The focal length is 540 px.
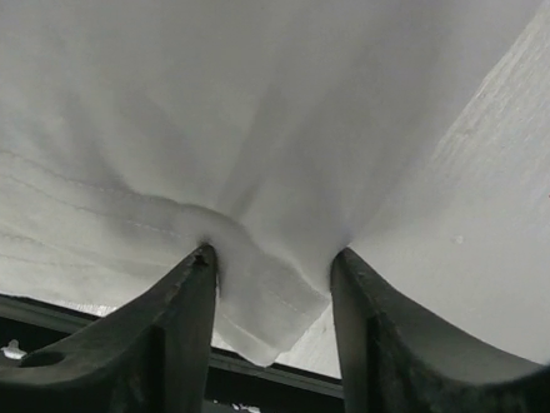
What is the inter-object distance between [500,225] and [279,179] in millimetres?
67

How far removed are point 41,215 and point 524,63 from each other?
0.125m

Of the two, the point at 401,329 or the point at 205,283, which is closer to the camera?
the point at 401,329

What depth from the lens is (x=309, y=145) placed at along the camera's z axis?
0.435 feet

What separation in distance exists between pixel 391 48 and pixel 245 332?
0.093 meters

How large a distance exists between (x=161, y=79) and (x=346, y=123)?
45mm

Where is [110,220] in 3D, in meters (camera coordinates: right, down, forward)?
(-0.043, 0.004, 0.141)

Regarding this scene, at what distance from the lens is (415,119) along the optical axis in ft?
0.435

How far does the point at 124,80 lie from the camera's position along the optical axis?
4.80 inches

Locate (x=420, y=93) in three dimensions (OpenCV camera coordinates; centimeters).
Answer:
(3.5, -2.7, 12.8)

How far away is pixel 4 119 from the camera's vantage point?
126 mm

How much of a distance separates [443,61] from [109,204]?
0.293ft

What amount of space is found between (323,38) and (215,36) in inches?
0.93

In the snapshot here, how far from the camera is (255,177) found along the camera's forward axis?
13.7 centimetres

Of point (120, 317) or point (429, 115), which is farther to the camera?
point (429, 115)

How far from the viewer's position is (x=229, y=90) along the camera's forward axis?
4.89 inches

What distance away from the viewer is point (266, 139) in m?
0.131

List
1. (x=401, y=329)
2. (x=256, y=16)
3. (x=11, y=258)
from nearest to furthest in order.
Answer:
(x=401, y=329) → (x=256, y=16) → (x=11, y=258)

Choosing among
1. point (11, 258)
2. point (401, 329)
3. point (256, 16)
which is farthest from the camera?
point (11, 258)

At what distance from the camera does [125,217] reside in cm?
14.1

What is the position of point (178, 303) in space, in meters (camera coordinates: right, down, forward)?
(-0.018, 0.018, 0.101)

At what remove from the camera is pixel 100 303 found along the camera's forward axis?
0.161 meters

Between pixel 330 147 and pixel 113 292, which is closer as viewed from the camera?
pixel 330 147
